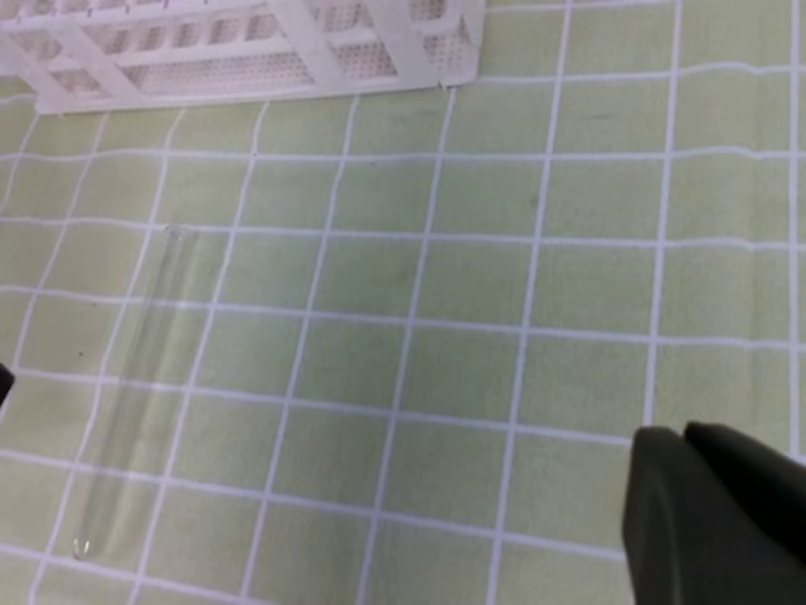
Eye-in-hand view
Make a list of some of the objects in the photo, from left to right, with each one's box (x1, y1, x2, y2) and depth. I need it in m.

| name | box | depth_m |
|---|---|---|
| white plastic rack | [0, 0, 485, 113] | 0.369 |
| clear glass test tube | [73, 227, 198, 560] | 0.351 |

